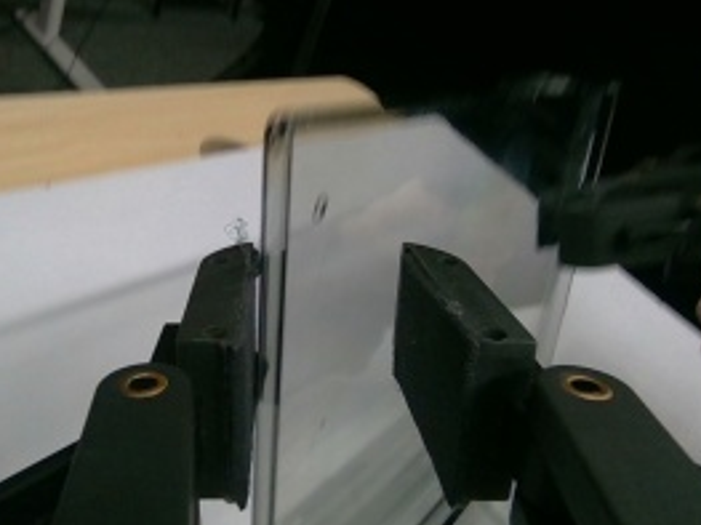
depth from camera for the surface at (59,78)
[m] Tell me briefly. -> From where the picture was taken, the surface at (59,78) is about 1.49 meters away.
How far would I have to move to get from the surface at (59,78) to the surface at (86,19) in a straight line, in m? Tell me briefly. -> The estimated distance from the surface at (86,19) to the surface at (59,78) is 0.40 meters.
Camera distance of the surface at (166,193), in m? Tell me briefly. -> In camera coordinates, the surface at (166,193) has a depth of 0.30 meters.
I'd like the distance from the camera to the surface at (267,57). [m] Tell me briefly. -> The surface at (267,57) is at a depth of 1.49 meters.
